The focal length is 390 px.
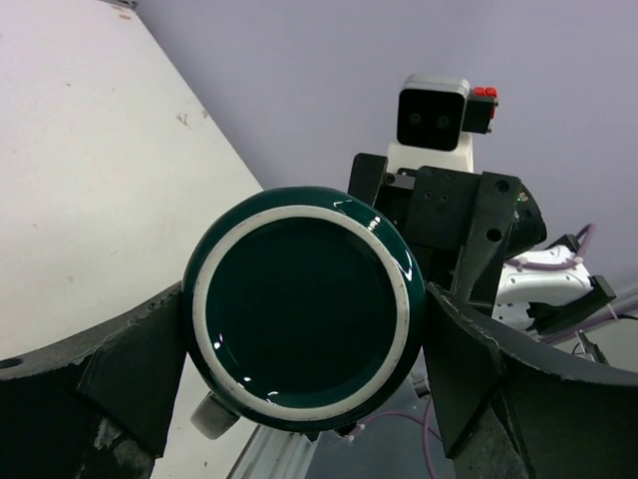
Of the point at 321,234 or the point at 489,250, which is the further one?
the point at 489,250

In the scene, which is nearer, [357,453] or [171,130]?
[357,453]

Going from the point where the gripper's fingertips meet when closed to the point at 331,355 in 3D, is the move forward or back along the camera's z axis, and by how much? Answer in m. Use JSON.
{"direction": "back", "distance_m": 0.022}

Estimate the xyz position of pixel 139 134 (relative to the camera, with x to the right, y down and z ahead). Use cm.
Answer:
(-28.5, -16.6, 59.1)

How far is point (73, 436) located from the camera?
2.96 inches

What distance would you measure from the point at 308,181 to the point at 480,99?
0.613 meters

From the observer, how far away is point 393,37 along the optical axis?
2.305ft

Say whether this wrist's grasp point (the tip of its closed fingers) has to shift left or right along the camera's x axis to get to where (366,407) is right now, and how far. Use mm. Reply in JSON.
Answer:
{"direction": "right", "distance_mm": 21}

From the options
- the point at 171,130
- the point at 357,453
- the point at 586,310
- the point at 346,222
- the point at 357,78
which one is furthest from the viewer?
the point at 357,78

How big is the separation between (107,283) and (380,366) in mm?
395

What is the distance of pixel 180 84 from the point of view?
0.769m

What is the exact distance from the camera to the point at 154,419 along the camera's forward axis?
4.31 inches

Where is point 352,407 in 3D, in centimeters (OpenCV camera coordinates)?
(0.9, 5.2, 12.2)

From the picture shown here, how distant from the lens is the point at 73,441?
0.075m

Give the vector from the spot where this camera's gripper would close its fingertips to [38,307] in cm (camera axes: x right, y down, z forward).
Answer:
(-25.8, 3.6, 20.8)

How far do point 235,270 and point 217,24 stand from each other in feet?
2.696

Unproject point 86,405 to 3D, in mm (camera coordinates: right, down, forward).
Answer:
(-49, 34, 80)

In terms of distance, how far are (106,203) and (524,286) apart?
50.5 cm

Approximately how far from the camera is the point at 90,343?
0.289ft

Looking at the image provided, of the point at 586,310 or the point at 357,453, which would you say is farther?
the point at 357,453

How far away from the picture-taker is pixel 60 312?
369 millimetres

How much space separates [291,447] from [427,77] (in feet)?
1.545

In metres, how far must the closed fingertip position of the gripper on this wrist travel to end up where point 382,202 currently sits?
0.130

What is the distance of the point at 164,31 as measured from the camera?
0.819 meters

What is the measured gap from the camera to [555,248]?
476 millimetres

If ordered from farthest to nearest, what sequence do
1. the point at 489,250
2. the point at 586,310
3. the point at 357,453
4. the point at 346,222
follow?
the point at 357,453, the point at 586,310, the point at 489,250, the point at 346,222

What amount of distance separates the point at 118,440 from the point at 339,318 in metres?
0.067
